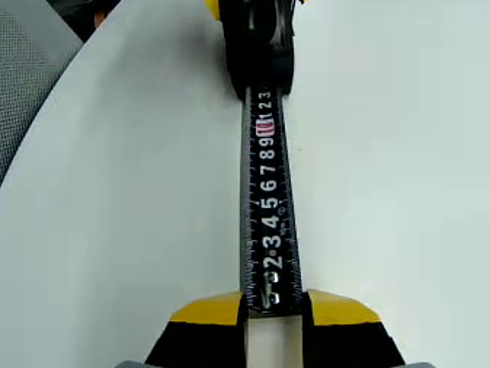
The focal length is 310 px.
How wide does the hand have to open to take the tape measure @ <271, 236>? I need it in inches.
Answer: about 0.9 in
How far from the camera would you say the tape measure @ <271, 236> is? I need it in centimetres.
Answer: about 13.1 cm
